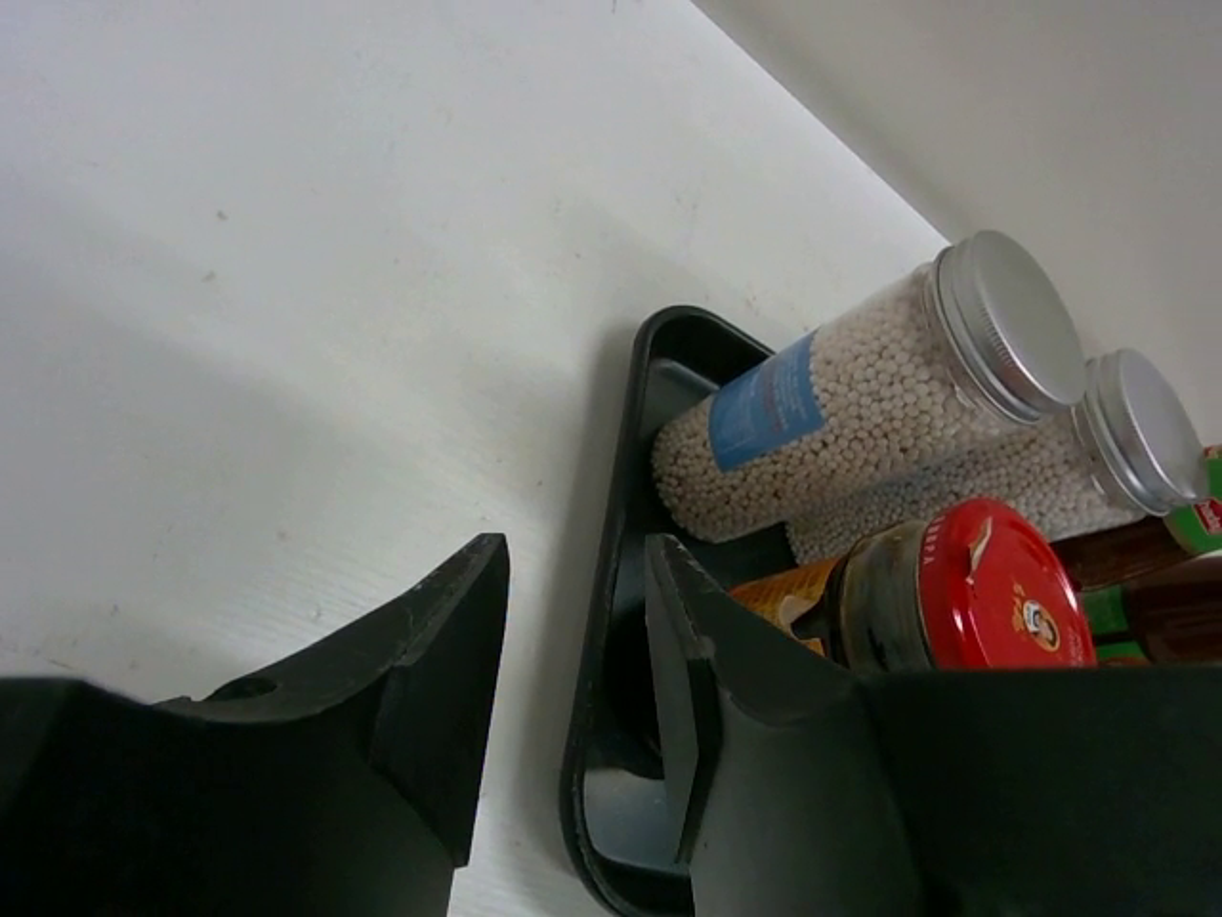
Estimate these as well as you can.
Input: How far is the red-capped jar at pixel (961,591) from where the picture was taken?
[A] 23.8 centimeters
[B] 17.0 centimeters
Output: B
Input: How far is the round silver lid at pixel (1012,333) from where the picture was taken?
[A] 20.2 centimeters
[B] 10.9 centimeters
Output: A
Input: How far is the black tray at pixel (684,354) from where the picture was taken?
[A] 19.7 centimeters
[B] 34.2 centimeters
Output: B
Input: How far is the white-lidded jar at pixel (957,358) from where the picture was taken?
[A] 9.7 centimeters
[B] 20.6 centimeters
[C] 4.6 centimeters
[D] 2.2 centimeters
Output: B
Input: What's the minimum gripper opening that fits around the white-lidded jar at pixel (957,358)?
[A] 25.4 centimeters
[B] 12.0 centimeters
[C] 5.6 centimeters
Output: C
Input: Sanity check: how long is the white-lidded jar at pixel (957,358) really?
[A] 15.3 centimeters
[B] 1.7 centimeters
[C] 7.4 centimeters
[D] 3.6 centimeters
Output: A
